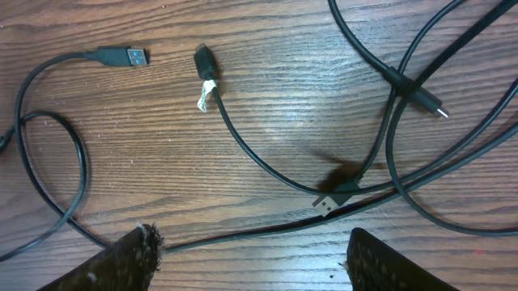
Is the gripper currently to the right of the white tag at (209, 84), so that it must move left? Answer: yes
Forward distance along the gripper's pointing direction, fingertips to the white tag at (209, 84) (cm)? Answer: 10.2 centimetres along the approach axis.
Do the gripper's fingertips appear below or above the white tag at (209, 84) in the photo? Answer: In the photo, the gripper's fingertips are below the white tag at (209, 84).
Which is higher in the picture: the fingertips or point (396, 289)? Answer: In the picture, the fingertips appear higher than point (396, 289).
